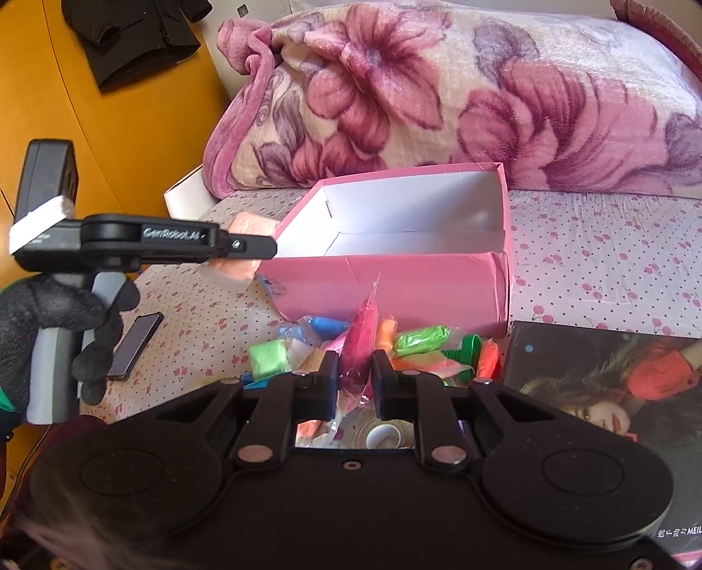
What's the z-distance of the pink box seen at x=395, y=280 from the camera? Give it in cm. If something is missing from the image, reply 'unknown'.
~30.8 cm
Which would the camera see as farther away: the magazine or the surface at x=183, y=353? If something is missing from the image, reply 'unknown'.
The surface at x=183, y=353
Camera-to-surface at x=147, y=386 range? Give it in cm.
~39.3 cm
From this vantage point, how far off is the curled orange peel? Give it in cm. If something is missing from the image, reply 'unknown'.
unknown
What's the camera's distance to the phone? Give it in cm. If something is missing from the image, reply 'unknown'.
~47.7 cm
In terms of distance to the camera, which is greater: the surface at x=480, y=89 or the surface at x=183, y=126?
The surface at x=183, y=126
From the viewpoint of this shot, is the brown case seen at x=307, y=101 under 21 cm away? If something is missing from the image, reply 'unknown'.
unknown
